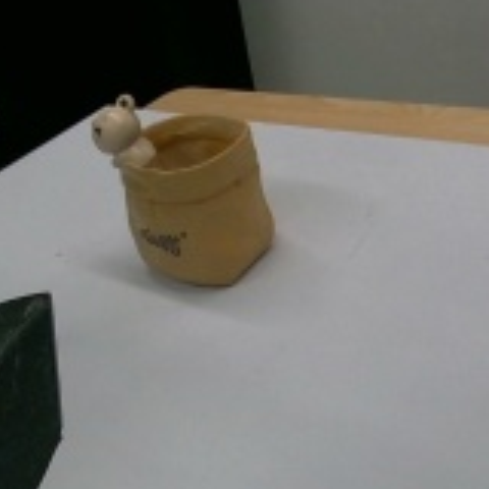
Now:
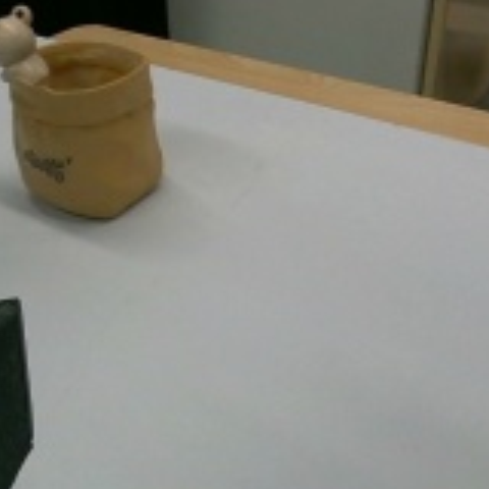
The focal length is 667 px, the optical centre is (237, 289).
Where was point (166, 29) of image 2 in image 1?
[250, 77]
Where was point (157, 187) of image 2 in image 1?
[271, 247]
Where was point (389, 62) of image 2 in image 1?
[481, 71]
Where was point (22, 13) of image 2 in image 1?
[126, 102]
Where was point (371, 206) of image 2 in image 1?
out of view
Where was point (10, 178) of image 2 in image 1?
[130, 255]
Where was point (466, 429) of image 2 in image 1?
out of view
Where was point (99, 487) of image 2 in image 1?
out of view
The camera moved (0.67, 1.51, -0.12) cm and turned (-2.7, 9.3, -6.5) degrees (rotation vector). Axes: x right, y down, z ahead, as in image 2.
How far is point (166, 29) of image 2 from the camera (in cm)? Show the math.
Match in image 1: (250, 77)
Lens distortion: small
Without the rotation = (250, 77) rotated by (2.7, -9.3, 6.5) degrees = (167, 37)
Shift in y = 37 − 29 = 8 px, too small to triangulate
Depth by eye ≈ 163.0 cm
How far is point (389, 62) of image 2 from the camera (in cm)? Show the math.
Match in image 1: (481, 71)
Lens distortion: small
Without the rotation = (481, 71) rotated by (2.7, -9.3, 6.5) degrees = (391, 69)
Shift in y = 69 − 62 = 7 px, too small to triangulate
Depth by eye ≈ 148.8 cm
